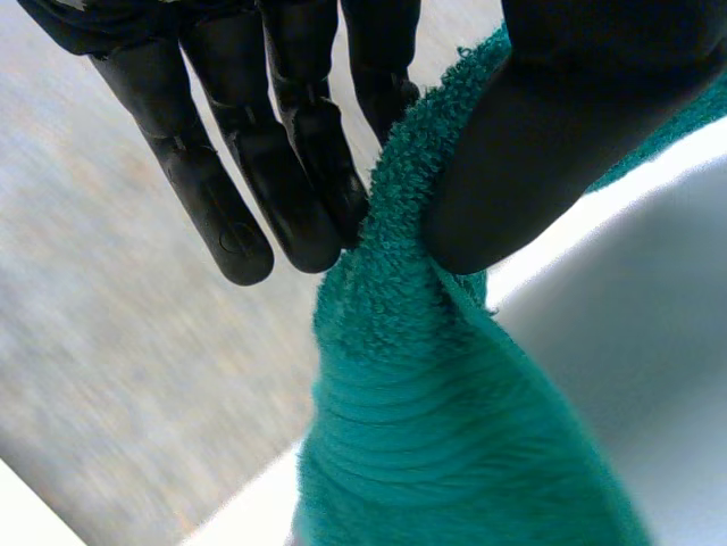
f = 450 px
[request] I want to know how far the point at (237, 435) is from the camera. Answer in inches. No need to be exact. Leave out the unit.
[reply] 23
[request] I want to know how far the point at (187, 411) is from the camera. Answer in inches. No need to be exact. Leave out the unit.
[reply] 22
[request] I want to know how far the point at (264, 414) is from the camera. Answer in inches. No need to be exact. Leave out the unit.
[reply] 23
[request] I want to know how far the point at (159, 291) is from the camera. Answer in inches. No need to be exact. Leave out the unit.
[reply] 22
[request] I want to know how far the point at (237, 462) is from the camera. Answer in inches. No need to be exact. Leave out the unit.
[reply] 23
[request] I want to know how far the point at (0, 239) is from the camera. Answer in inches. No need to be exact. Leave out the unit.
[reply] 20
